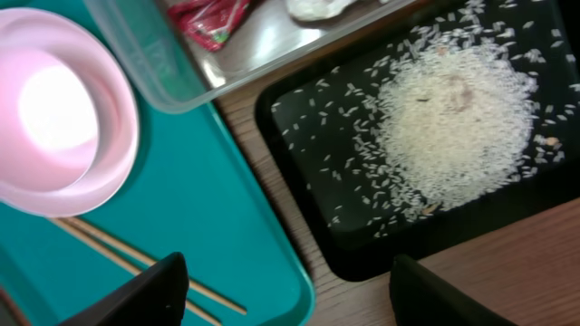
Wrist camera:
Give me the fingertip distance to the chopstick at x=91, y=243. Report lengths in millimeters.
Answer: 302 millimetres
left or right for the black tray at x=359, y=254
Answer: right
How far is the red wrapper from the tool's pointing line, up or down, in the wrist camera image? Report lengths in millimeters.
Answer: up by 79 millimetres
left or right for the red wrapper
Answer: left
